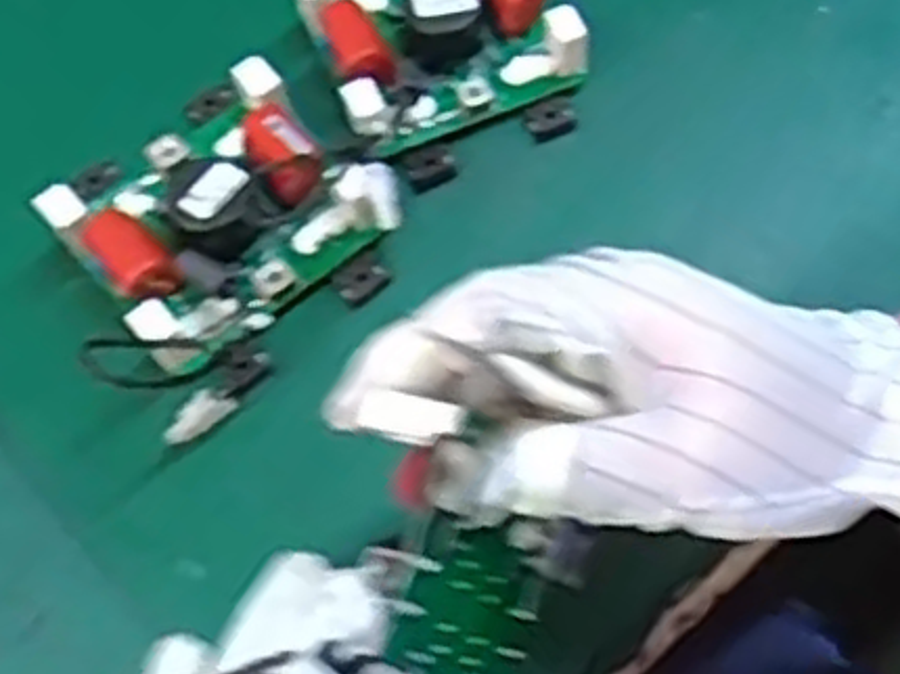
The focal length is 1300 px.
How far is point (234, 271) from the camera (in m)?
0.41
